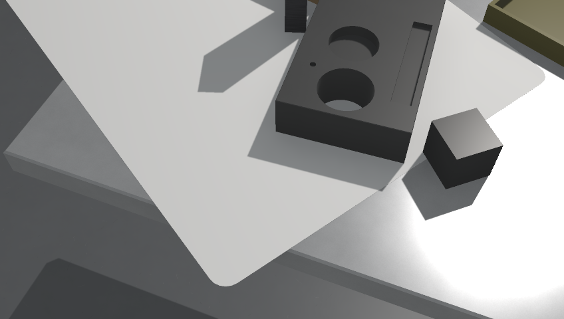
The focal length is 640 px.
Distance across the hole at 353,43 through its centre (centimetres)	4.5
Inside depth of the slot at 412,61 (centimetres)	0.5
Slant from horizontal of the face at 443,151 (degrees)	90
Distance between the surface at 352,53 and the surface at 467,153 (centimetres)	14.6
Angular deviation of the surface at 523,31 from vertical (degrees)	0
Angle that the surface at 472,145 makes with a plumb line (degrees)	90
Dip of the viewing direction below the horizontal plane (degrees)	53
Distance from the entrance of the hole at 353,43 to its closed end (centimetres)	1.1
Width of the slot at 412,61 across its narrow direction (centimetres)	1.7
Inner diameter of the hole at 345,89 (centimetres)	4.9
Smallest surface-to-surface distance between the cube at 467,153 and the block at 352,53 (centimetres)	1.3
